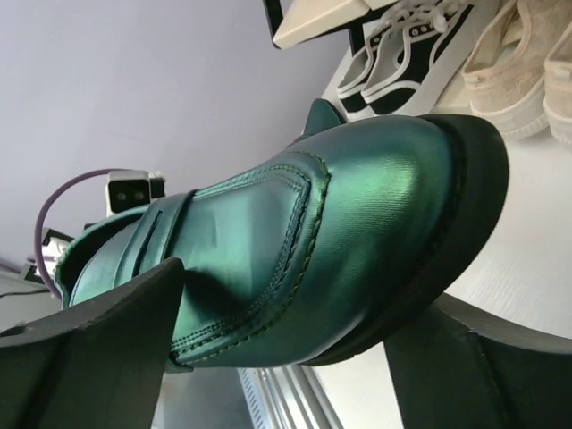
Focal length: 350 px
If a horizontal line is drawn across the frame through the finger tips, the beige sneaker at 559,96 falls above it.
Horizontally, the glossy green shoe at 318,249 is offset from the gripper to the right.
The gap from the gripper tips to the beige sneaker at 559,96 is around 28.6 cm.
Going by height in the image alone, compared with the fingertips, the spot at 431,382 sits lower.
